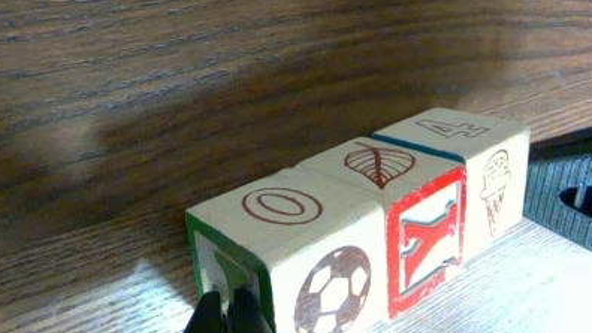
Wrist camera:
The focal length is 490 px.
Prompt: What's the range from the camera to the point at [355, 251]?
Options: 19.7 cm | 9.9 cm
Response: 9.9 cm

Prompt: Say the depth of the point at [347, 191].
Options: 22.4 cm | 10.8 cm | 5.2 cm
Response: 10.8 cm

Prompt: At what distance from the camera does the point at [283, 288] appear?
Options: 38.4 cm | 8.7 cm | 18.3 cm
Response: 8.7 cm

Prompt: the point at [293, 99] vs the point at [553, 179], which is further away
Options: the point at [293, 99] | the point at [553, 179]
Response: the point at [553, 179]

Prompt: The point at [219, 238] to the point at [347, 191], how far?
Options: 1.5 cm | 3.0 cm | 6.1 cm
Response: 3.0 cm

